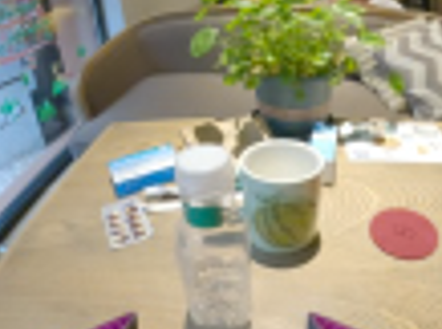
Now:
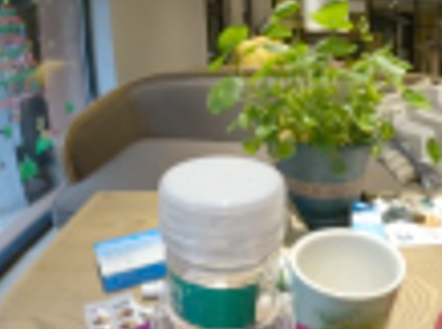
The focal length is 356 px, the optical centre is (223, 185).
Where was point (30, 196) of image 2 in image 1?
[47, 138]
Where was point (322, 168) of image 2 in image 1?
[288, 96]
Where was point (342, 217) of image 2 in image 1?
[306, 135]
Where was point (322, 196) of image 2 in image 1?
[291, 119]
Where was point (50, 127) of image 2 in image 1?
[64, 71]
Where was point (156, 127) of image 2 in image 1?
[163, 64]
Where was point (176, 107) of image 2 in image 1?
[181, 44]
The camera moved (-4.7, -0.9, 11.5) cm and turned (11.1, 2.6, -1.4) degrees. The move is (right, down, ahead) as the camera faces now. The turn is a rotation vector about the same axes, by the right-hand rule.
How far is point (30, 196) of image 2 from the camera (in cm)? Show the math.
In image 1: (47, 138)
Lens distortion: too large to triangulate
Estimated depth: about 125.0 cm
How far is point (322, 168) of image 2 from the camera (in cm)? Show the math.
In image 1: (288, 96)
Lens distortion: small
With the camera's turn undone = (288, 96) rotated by (-11.1, -2.6, 1.4) degrees = (271, 168)
Parallax in x = 271 - 322 = -51 px
Pixels from centre = 271 - 223 = 48 px
Depth = (focal length * move right - pixels from centre * move ahead) / parallax = (356 * (-4.7) - 48 * 11.5) / (-51) = (-1673.2 - 552) / (-51) = -2225.2 / (-51) = 43.6 cm
